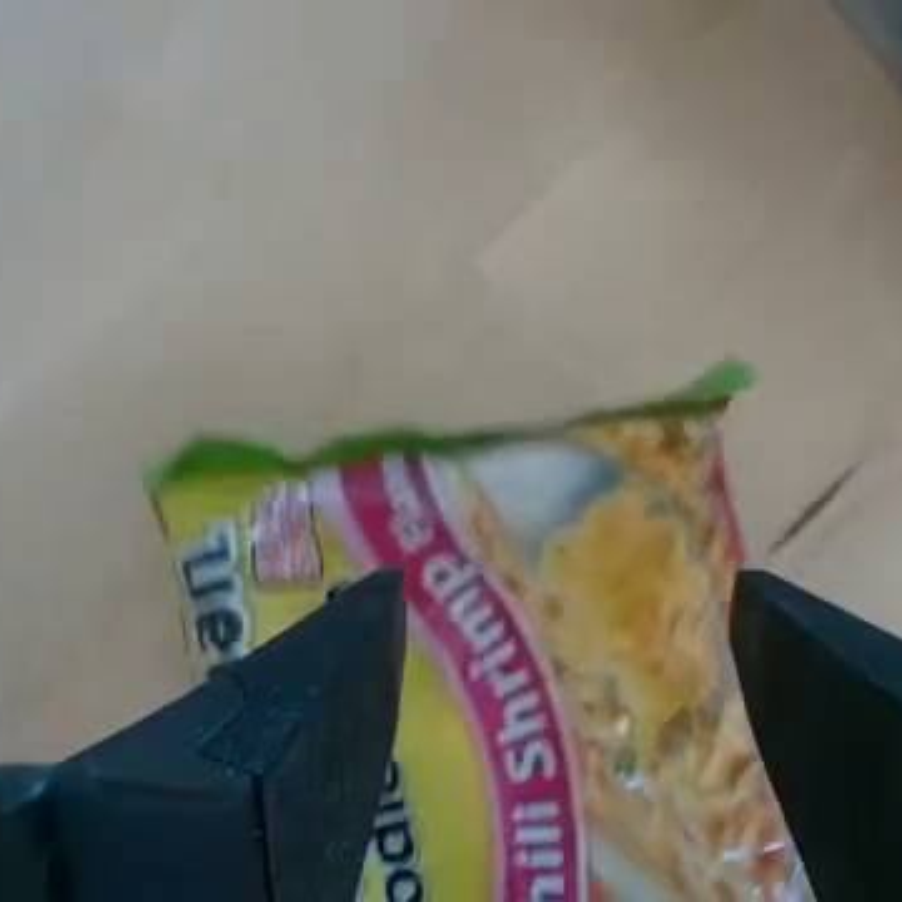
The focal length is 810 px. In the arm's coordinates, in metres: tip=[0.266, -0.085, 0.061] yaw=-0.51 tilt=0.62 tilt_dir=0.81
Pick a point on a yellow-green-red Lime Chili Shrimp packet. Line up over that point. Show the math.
Yellow-green-red Lime Chili Shrimp packet: pixel (625, 542)
Spot straight below the gripper: (516, 616)
Error right in the image ≈ 0.020 m
Error up in the image ≈ 0.013 m
Image right, in the arm's axes = (cos(yaw), sin(yaw)) = (cos(-0.51), sin(-0.51)) = (0.873, -0.488)
Image up, in the arm's axes = (-sin(yaw), cos(yaw)) = (0.488, 0.873)
Move = error right × image right + error up × image up = 0.020 × (0.873, -0.488) + 0.013 × (0.488, 0.873) = (0.024, 0.002) m
Goal = tip + move = (0.266, -0.085) + (0.024, 0.002) = (0.290, -0.083) m
Length of the move = √(0.024² + 0.002²) = 0.024 m
Lined up to begin with (within 0.02 m)? 0.024 ≥ 0.02, so no
